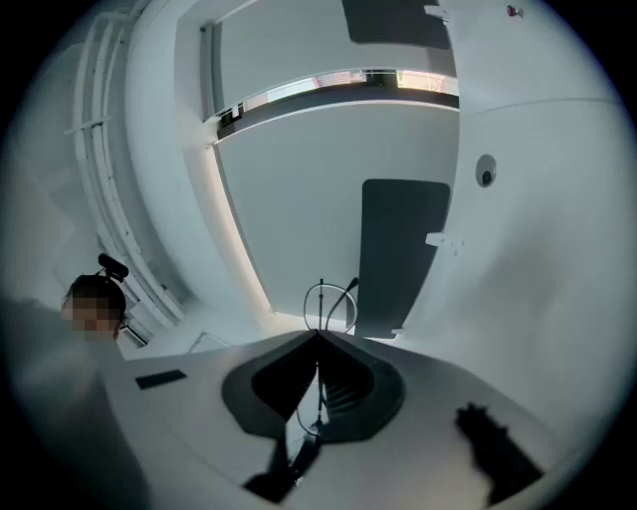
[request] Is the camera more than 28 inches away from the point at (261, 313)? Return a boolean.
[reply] true
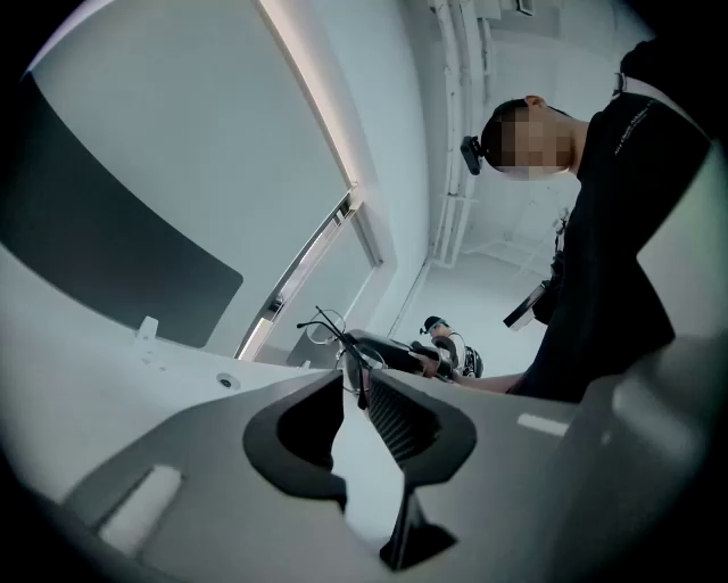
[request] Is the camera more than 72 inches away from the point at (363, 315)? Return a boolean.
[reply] false
